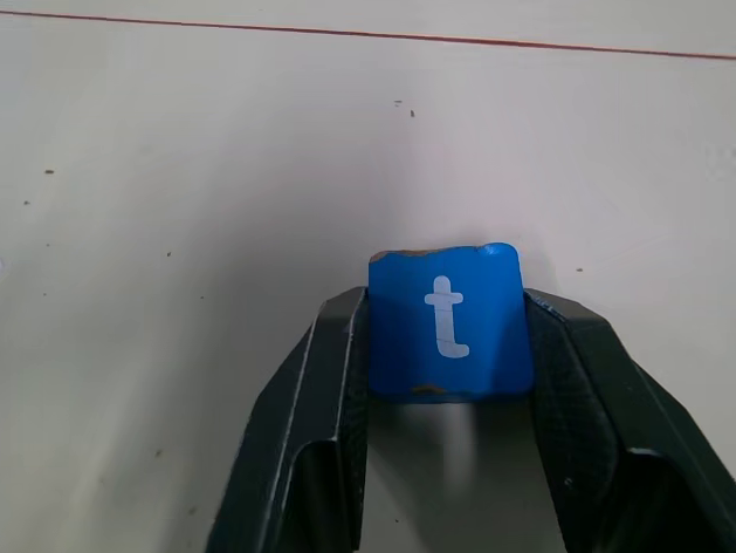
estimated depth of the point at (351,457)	7 centimeters.
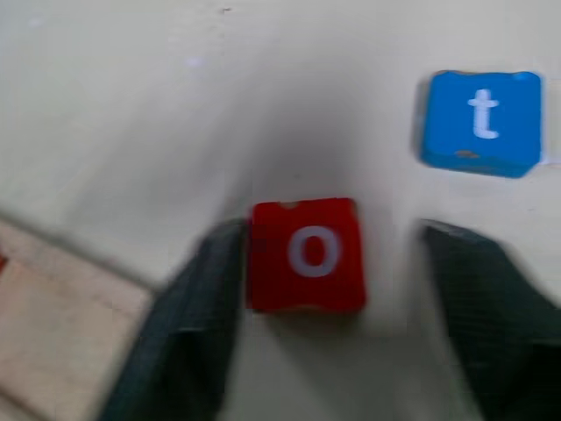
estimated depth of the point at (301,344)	9 centimeters.
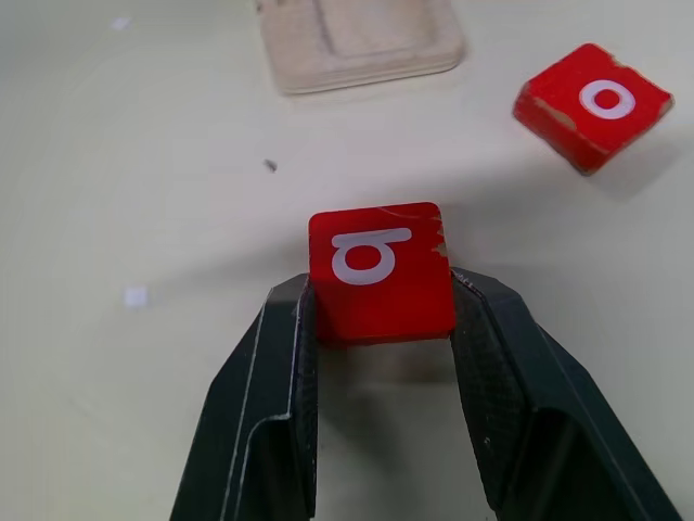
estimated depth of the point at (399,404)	9 centimeters.
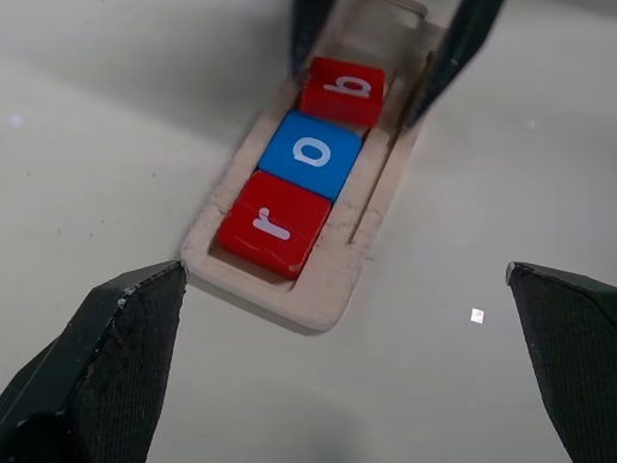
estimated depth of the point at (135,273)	9 centimeters.
